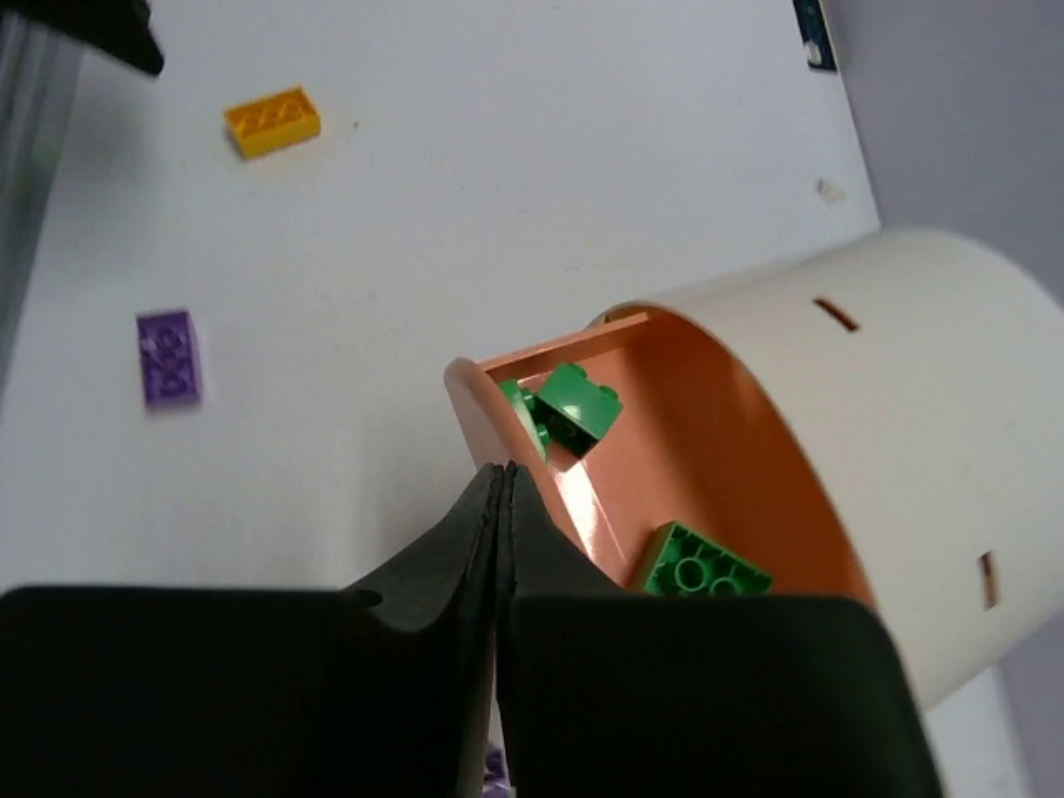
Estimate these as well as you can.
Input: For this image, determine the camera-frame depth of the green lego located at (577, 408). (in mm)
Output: About 266 mm
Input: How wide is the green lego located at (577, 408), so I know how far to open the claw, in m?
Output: About 0.031 m
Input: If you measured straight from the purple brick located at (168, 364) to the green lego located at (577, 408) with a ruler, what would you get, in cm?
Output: About 29.5 cm
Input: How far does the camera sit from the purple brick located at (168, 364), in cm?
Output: About 41.6 cm
